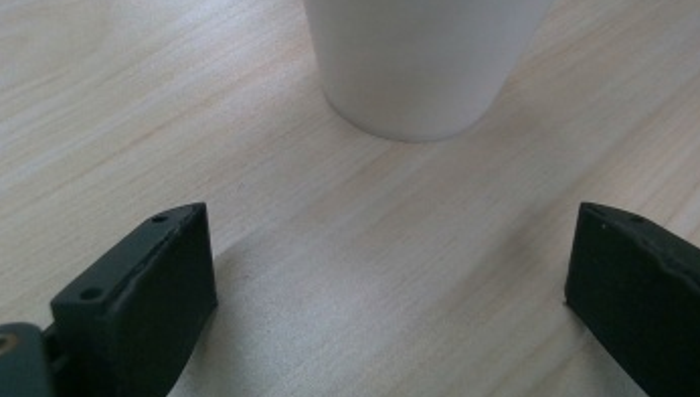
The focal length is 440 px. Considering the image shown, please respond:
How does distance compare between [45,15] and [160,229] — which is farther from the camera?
[45,15]

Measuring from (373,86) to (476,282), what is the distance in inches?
2.04

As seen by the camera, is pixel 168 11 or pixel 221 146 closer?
pixel 221 146

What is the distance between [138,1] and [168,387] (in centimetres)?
13.5

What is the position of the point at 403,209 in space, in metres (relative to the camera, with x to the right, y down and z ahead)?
(0.013, 0.003, 0.110)

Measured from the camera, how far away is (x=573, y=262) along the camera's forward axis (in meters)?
0.09

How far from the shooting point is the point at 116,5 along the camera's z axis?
0.491ft

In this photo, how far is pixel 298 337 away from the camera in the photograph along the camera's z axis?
0.10 meters

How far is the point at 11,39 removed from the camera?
5.58 inches

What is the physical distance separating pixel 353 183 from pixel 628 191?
71 mm

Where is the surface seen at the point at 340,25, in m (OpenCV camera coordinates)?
(-0.002, -0.037, 0.093)

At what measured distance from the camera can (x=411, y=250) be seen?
105 mm

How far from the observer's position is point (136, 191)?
11.3 cm

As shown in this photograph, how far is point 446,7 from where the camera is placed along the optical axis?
0.08 meters

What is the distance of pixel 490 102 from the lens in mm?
120

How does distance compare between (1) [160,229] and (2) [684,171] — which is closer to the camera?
(1) [160,229]

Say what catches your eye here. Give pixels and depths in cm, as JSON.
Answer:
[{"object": "loose paper cup", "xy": [429, 41], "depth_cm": 8.7}]

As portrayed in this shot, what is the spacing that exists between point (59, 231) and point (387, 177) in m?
0.08
